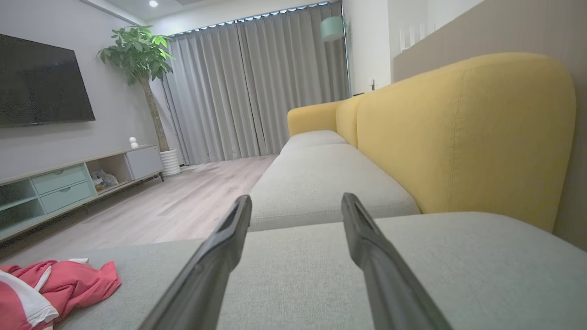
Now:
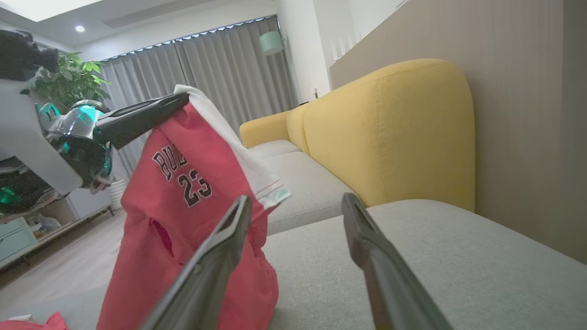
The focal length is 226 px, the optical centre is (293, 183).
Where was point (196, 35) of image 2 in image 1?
[258, 16]
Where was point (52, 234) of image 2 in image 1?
[110, 189]
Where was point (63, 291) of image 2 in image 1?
[114, 241]
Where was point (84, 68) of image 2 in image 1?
[153, 41]
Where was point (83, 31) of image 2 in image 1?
[156, 6]
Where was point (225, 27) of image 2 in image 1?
[287, 10]
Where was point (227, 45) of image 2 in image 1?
[287, 28]
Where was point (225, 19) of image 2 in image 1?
[288, 1]
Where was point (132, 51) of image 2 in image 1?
[196, 29]
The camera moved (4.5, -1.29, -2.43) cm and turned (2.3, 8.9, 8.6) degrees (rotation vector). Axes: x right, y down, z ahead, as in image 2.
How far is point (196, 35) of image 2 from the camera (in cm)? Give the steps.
Match in image 1: (258, 16)
Lens distortion: small
With the camera's turn undone = (258, 16) rotated by (-2.3, -8.9, -8.6) degrees = (198, 32)
Disparity in y = 32 - 35 = -3 px, too small to triangulate
Depth ≈ 323.5 cm
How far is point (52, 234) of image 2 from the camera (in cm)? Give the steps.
Match in image 1: (110, 189)
Lens distortion: too large to triangulate
Depth ≈ 192.9 cm
